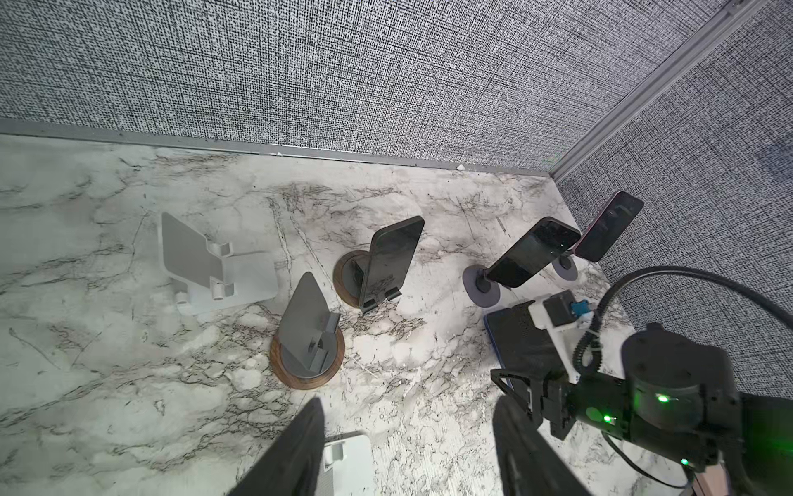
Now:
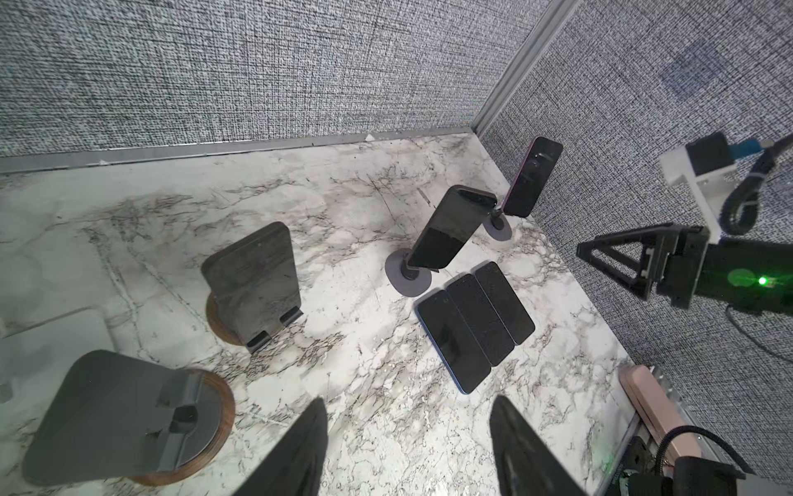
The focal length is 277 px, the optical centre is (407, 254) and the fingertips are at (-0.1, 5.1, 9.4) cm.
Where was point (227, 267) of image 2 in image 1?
[385, 240]
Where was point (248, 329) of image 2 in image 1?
[368, 293]
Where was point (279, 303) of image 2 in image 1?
[387, 281]
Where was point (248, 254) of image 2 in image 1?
[398, 234]
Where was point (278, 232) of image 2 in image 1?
[419, 222]
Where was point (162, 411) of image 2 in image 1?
[318, 330]
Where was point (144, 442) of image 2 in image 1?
[309, 345]
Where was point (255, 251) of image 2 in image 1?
[402, 233]
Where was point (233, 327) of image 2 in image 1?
[363, 287]
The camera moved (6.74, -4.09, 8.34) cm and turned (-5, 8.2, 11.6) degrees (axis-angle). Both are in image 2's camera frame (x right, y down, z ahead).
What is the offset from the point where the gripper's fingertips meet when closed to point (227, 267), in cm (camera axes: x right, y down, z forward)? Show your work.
In image 1: (385, 240)
Lens distortion: small
With the camera's turn undone = (385, 240) rotated by (5, -8.2, -11.6) degrees = (339, 224)
Shift in x = 339 - 227 = 112 px
Pixels from centre = 339 - 407 = -68 px
Depth = (focal length * move right - pixels from centre * move ahead) / shift = (277 * 6.74 - (-68) * 8.34) / 112 = (1866.98 - (-567.12)) / 112 = 2434.1 / 112 = 21.7 cm
Right of the camera = (x - centre x) * depth / focal length = (227 - 407) * 21.7 / 277 = -14.1 cm
Down from the camera = (y - centre y) * depth / focal length = (267 - 254) * 21.7 / 277 = 1.0 cm
From the fingertips = (right, down, depth) - fingertips = (-14.1, 1.0, 21.7) - (-0.1, 5.1, 9.4) = (-14.0, -4.1, 12.3) cm
Between the fingers? no
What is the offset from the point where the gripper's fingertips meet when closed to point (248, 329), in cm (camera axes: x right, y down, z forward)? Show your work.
In image 1: (368, 293)
Lens distortion: small
With the camera's turn undone = (368, 293) rotated by (5, -8.2, -11.6) degrees = (334, 281)
Shift in x = 334 - 248 = 86 px
Pixels from centre = 334 - 407 = -73 px
Depth = (focal length * move right - pixels from centre * move ahead) / shift = (277 * 6.74 - (-73) * 8.34) / 86 = (1866.98 - (-608.82)) / 86 = 2475.8 / 86 = 28.8 cm
Right of the camera: about -16.7 cm
Down from the camera: about 7.3 cm
From the fingertips = (right, down, depth) - fingertips = (-16.7, 7.3, 28.8) - (-0.1, 5.1, 9.4) = (-16.6, 2.2, 19.4) cm
Between the fingers? no
